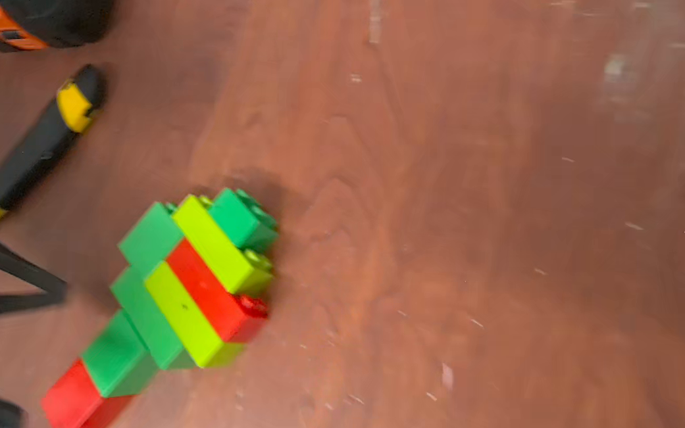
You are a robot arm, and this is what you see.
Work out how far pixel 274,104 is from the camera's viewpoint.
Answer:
0.301 m.
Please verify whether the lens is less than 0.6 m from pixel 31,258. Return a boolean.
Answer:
True
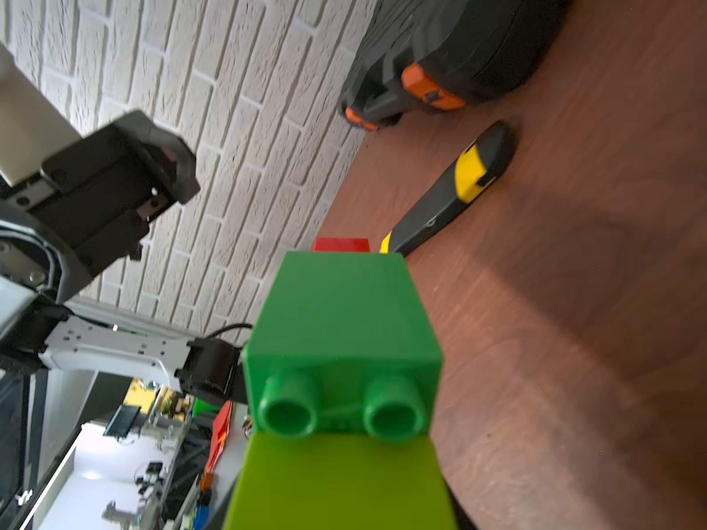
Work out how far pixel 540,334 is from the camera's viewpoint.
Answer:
0.145 m.
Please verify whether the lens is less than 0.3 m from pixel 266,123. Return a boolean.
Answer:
False
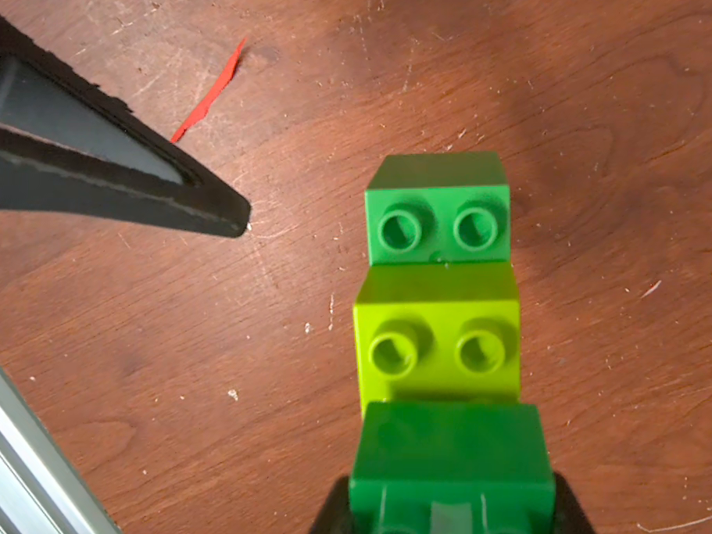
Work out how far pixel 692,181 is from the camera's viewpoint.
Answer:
0.222 m.
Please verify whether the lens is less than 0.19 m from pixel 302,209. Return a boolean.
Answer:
False
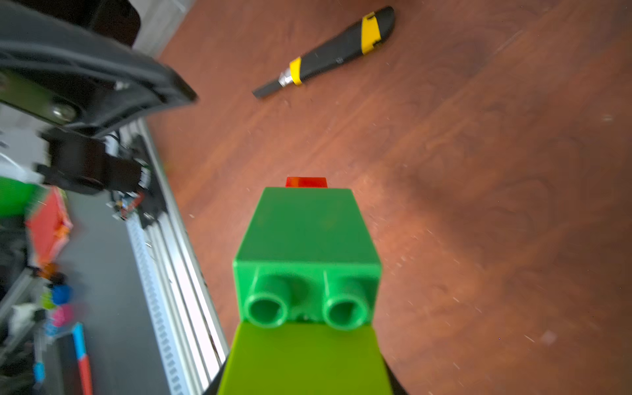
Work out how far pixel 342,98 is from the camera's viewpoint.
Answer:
0.288 m.
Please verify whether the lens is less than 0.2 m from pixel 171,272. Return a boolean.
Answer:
False
